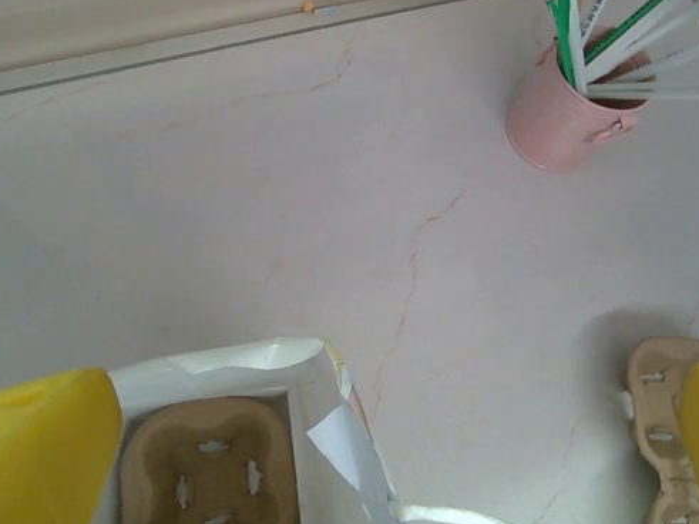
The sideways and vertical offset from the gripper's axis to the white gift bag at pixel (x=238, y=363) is 0.052 meters left and 0.062 meters down.
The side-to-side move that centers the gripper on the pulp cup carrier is 0.130 meters left.
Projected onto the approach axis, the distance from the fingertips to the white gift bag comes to 0.073 meters.
